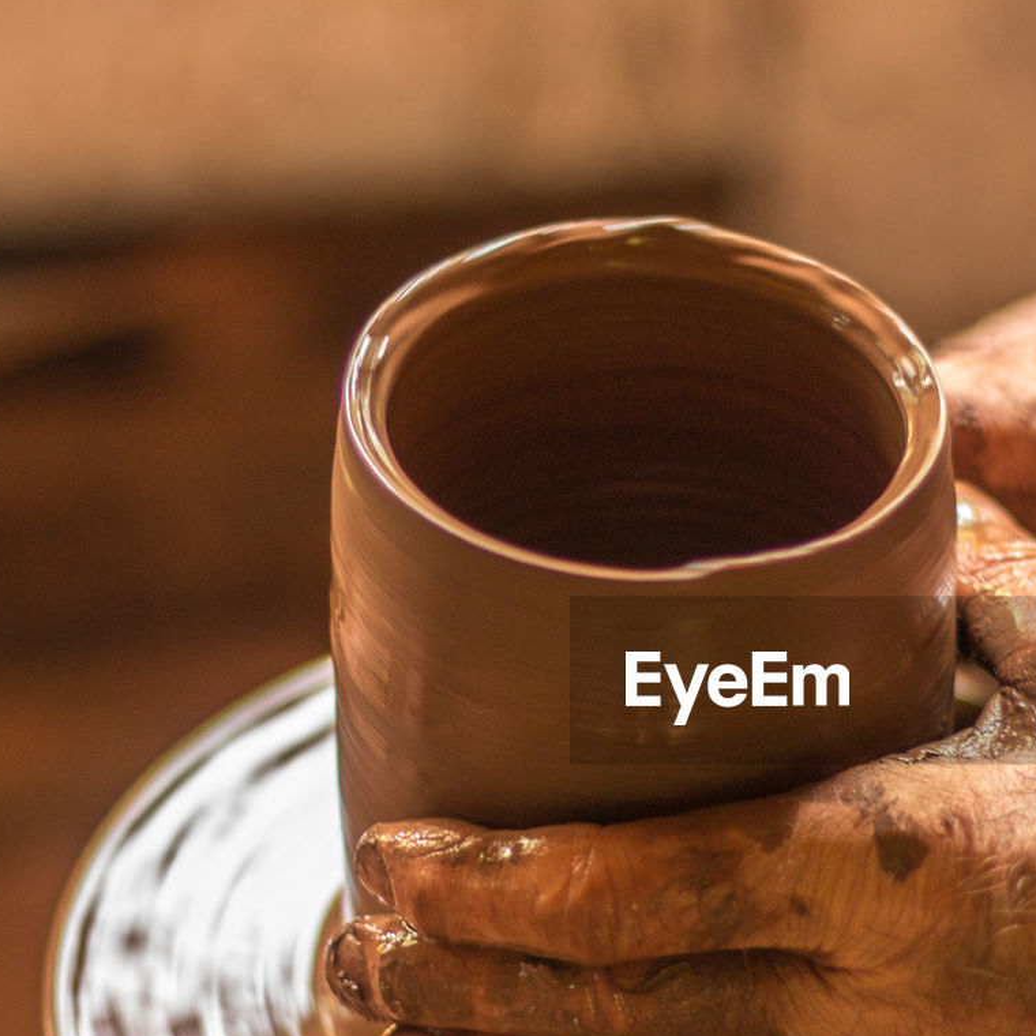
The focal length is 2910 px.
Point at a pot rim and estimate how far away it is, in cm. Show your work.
Position in the image: (635, 231)
Edge pixels: (346, 372), (938, 382)
Size in the image = sqrt((938 - 346)^2 + (382 - 372)^2) = 592 px
True size: about 10.7 cm
Depth = focal length * true size / size in the image = 2910 * 10.7 / 592 = 52.6 cm
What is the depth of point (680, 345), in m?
0.558
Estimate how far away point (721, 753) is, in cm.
50.1
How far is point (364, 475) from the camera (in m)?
0.498
